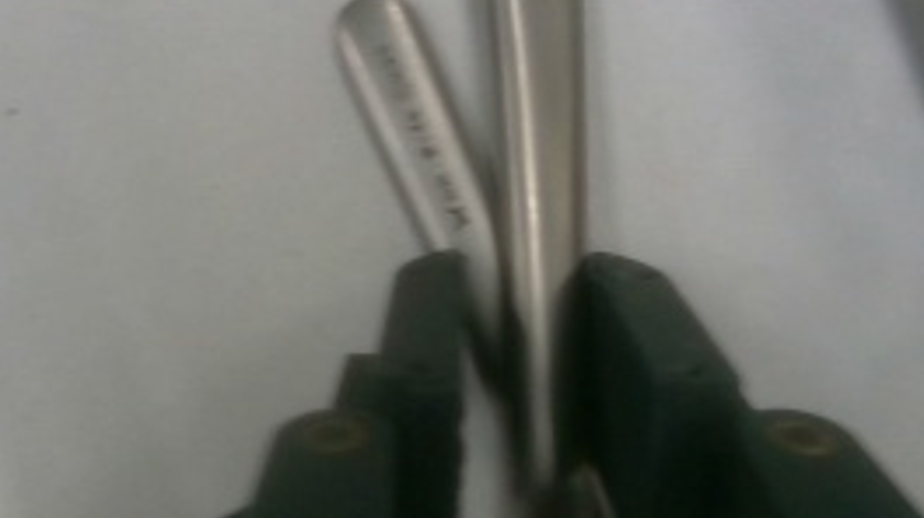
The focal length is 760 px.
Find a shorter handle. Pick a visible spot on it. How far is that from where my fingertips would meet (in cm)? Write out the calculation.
Where the fingertips would meet: at (516, 321), depth ~ 11.2 cm
Shorter handle: at (414, 159), depth ~ 11.2 cm
Forward = object depth - fingertip depth = 11.2 - 11.2 = 0.0 cm
Right of the fingertips ~ -1.5 cm
Down from the fingertips ~ -2.4 cm
Straight-line distance = sqrt(forward**2 + right**2 + down**2) = sqrt(0.0**2 + (-1.5)**2 + (-2.4)**2) = 2.8 cm
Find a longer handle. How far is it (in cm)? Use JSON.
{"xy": [540, 89], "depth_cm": 9.4}
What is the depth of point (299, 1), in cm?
11.5
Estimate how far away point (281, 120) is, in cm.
11.5
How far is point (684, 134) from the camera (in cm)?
11.1
